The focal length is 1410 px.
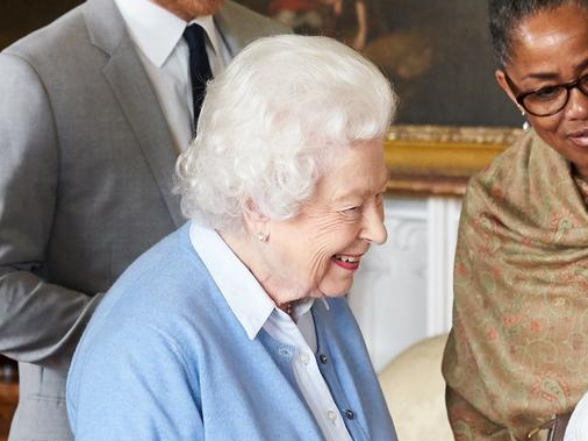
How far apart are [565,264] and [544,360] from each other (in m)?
0.20

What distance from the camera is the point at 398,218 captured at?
458cm

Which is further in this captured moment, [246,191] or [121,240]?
[121,240]

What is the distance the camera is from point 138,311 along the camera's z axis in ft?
6.96

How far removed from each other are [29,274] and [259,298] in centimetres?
90

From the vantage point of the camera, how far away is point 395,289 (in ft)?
15.3

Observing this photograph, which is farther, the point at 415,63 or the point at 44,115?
the point at 415,63

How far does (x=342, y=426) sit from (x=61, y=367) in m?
0.94

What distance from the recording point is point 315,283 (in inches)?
88.4

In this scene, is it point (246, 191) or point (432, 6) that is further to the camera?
point (432, 6)

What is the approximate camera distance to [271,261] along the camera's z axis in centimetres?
222

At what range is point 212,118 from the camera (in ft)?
7.30

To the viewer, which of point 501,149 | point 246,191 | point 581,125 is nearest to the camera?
point 246,191

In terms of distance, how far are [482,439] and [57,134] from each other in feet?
3.64

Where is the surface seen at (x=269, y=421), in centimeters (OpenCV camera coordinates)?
(-4, 30, 211)

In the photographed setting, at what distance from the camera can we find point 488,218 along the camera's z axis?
9.70 ft

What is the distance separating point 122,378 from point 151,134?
45.5 inches

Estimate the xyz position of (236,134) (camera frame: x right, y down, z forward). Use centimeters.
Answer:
(-9, -13, 217)

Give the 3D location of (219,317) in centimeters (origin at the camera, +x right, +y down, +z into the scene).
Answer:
(-11, 15, 215)

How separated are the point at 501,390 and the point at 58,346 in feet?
3.00

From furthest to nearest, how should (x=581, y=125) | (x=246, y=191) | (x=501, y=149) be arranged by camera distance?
(x=501, y=149), (x=581, y=125), (x=246, y=191)

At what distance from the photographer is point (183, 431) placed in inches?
79.8

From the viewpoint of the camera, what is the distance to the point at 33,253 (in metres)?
2.99
